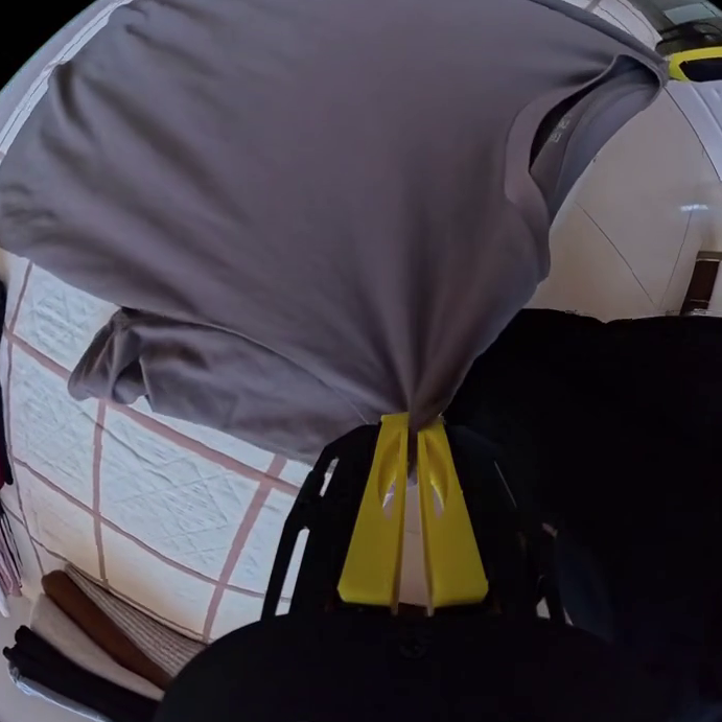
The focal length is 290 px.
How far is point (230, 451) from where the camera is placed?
254 millimetres

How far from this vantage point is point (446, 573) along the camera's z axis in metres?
0.054

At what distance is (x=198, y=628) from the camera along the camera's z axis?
305mm

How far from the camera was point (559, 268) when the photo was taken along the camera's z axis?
0.809 meters

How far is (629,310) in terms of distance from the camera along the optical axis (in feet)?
2.779

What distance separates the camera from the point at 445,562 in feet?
0.187

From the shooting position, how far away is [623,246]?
0.797m

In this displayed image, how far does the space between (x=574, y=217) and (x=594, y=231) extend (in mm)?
99

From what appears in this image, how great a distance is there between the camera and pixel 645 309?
84.8 centimetres

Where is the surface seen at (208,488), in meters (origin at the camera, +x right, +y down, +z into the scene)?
(-0.160, 0.121, 0.259)

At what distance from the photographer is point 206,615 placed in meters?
0.298

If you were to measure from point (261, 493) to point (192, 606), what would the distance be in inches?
10.72

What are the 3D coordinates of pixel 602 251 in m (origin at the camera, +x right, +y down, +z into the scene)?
(0.837, -0.448, 0.800)

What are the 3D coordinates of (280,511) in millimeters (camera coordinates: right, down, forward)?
(-87, 150, 270)
